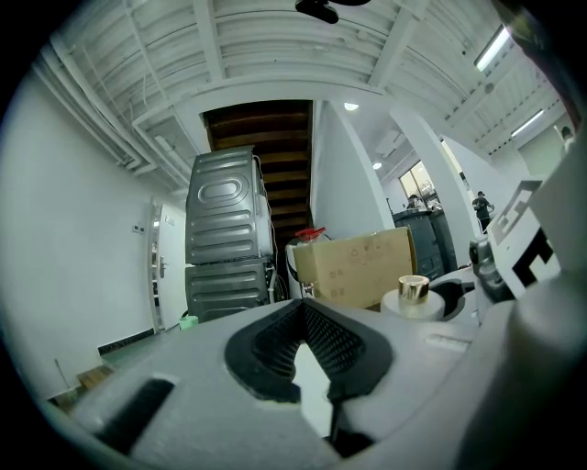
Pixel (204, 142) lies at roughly 51.5 inches from the camera.
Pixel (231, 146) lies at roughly 53.8 inches from the camera.
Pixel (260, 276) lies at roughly 28.0 inches from the camera.
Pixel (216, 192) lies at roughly 31.5 inches from the camera.
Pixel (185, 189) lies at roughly 79.3 inches from the camera.
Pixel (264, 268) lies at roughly 29.1 inches from the camera.
